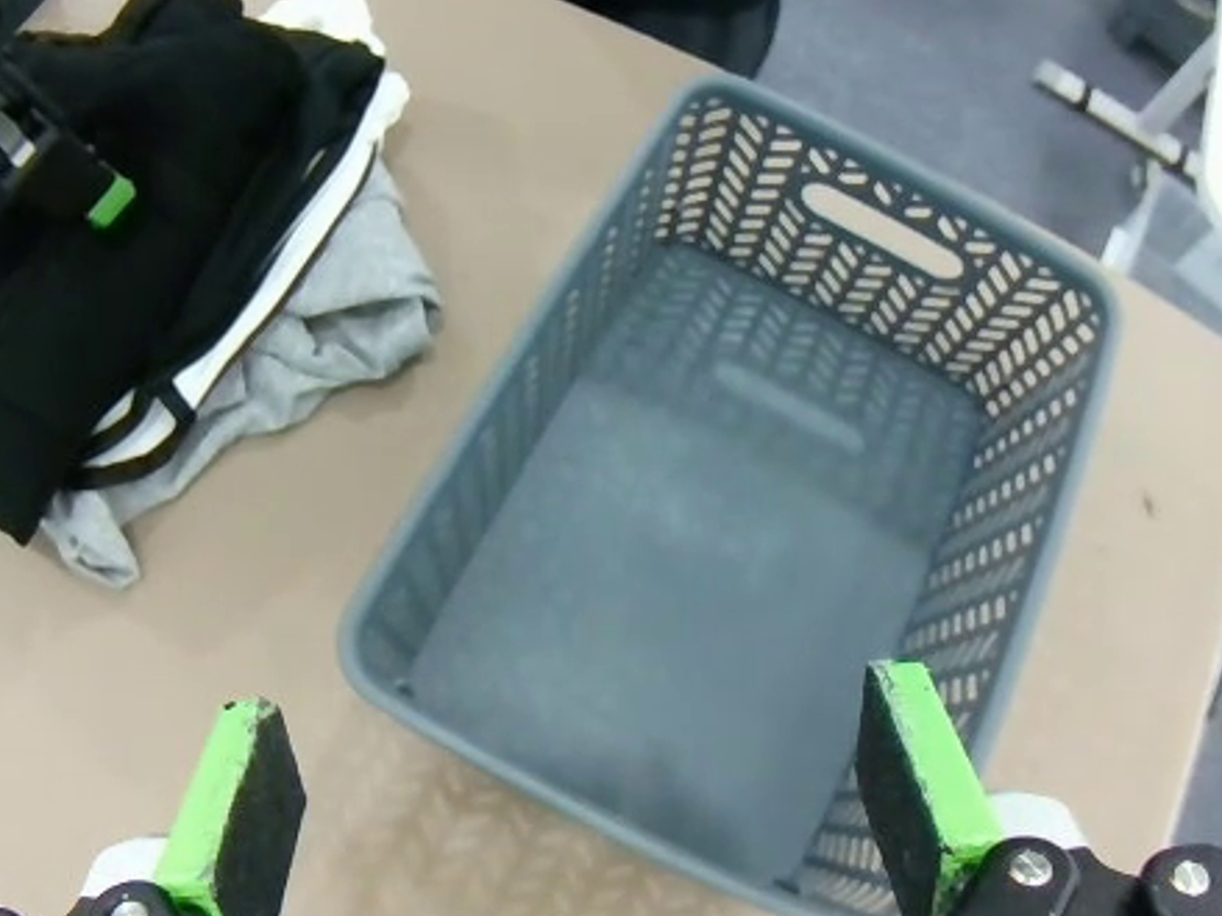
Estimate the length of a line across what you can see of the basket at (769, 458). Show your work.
True span: about 22.2 cm
Opposite edges: (502, 368), (1025, 634)
Span in pixels = sqrt((1025 - 502)^2 + (634 - 368)^2) = 587 px
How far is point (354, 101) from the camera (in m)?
0.46
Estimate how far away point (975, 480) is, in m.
0.49
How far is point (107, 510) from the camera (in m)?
0.41
